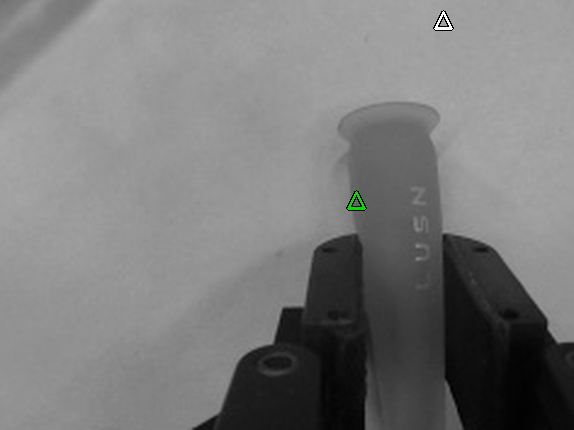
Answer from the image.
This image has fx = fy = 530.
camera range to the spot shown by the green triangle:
9 cm
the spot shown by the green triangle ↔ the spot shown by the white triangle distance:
6 cm
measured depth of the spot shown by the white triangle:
12 cm
